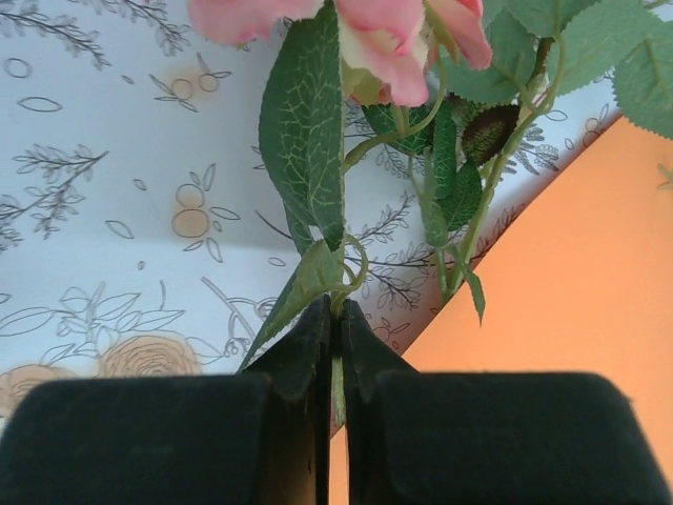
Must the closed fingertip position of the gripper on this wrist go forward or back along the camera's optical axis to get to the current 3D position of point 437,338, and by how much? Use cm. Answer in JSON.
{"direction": "forward", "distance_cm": 4.4}

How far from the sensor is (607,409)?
3.2 cm

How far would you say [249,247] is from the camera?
16.0 centimetres

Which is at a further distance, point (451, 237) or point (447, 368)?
point (447, 368)

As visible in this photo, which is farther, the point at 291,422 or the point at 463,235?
the point at 463,235

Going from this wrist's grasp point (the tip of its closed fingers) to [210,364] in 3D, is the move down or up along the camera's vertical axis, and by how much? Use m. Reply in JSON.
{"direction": "down", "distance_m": 0.027}

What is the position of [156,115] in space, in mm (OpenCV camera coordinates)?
(-60, -47, 139)

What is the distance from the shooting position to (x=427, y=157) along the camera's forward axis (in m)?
0.156

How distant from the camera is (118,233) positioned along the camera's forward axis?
0.146 m

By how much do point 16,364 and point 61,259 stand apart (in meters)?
0.044

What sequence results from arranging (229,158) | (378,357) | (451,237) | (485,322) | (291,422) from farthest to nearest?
(485,322)
(451,237)
(229,158)
(378,357)
(291,422)

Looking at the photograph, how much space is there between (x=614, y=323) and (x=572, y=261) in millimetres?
52

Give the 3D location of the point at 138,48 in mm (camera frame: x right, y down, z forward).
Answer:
(-63, -66, 133)

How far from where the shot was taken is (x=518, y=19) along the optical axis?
127 millimetres

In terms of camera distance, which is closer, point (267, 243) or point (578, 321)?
point (267, 243)

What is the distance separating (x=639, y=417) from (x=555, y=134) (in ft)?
0.618

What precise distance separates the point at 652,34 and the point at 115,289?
21.0cm

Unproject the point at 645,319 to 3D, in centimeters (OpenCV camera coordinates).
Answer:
(17.3, 3.6, 22.5)

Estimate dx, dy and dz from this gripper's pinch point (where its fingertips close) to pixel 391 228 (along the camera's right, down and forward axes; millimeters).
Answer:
(24, -29, 23)

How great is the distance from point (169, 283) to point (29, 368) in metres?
0.060

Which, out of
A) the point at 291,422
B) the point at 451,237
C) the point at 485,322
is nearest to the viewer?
the point at 291,422

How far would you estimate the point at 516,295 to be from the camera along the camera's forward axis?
0.651 ft

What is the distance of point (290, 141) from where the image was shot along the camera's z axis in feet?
0.388

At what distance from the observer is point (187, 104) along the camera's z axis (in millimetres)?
141

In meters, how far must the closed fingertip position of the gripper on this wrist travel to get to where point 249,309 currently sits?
0.039

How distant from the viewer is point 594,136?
0.606 feet

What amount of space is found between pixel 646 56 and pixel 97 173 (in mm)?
195
